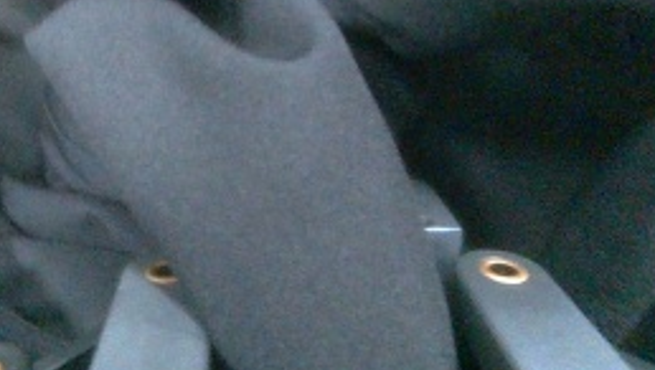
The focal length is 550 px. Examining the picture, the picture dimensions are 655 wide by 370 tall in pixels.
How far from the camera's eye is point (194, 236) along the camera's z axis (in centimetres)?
6.8

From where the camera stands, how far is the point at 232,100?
0.232 feet

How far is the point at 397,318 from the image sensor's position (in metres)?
0.070

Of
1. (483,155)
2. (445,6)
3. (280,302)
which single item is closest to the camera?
(280,302)

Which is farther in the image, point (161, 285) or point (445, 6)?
point (445, 6)

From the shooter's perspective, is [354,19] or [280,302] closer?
[280,302]

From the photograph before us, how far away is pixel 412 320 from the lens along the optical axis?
71 millimetres

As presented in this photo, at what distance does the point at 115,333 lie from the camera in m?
0.065

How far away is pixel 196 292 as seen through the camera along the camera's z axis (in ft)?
0.224

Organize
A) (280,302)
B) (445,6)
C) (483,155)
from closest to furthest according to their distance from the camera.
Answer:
(280,302)
(445,6)
(483,155)

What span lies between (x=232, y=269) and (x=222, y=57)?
0.028 metres

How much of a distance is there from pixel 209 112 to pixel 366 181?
0.023m

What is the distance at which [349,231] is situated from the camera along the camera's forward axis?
0.233ft

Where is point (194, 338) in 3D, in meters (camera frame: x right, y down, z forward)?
(-0.016, 0.018, 0.066)

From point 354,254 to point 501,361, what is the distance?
20mm

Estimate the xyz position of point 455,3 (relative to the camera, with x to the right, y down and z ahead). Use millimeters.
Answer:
(22, -32, 98)

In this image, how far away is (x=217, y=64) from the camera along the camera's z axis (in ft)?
0.237

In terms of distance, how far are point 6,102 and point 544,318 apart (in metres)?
0.154

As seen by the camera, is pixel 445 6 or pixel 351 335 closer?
pixel 351 335

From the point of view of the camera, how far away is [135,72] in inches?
2.78

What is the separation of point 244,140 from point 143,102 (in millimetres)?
14

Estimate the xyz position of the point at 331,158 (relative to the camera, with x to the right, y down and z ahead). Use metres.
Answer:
(0.000, -0.004, 0.072)
